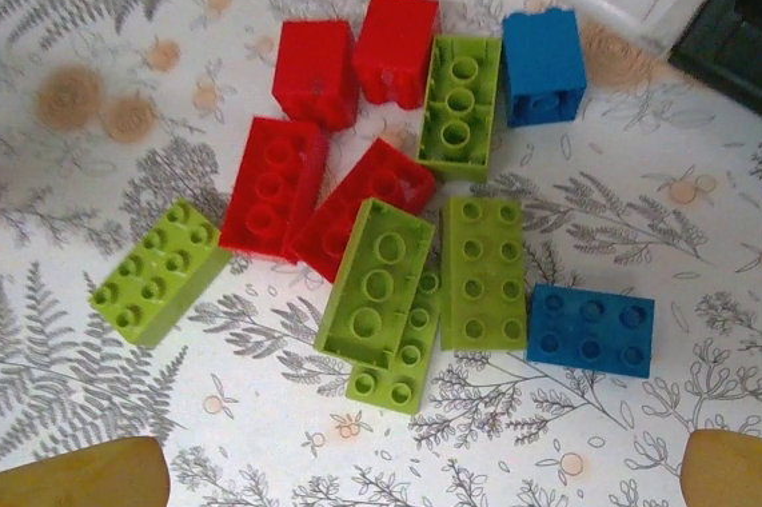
If the blue brick at (x=582, y=328) and the red lego at (x=402, y=24) were swept rightward together in the camera's view, which of the blue brick at (x=582, y=328) or the red lego at (x=402, y=24) would be at the back, liable to be bumped from behind?
the red lego
Relative to the blue brick at (x=582, y=328), which way, right or left in the camera view, is the gripper's sideways misalignment?
left
To slide the lime green lego at (x=176, y=260) toward the red lego at (x=402, y=24), which way should I push it, left or right, from the camera's view?
right
Turning the image 90 degrees clockwise, in which half would the lime green lego at (x=176, y=260) land, bottom or top?
top
